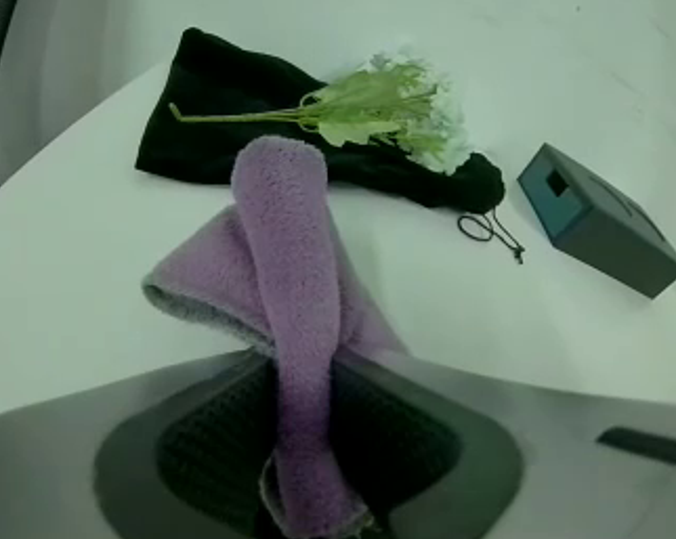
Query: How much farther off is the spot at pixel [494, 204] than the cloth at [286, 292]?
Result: 19.4 centimetres.
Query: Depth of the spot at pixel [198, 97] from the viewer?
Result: 25.0 centimetres.
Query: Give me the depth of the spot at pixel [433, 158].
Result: 27.6 centimetres.
